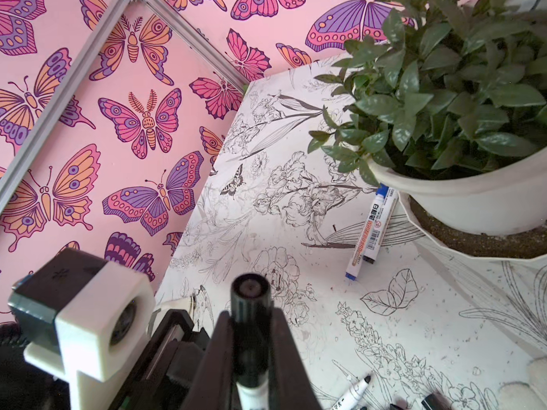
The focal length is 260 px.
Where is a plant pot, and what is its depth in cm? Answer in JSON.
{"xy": [503, 202], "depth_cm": 19.3}
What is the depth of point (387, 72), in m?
0.18
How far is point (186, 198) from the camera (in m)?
0.79
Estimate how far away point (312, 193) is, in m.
0.44
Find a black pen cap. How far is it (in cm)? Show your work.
Location: (249, 291)
Edges: (251, 273), (251, 387)
Apparent size = 387 - 273 = 114 px
True size ≈ 3.9 cm
Distance from the camera = focal length * true size / apparent size = 260 * 3.9 / 114 = 8.9 cm
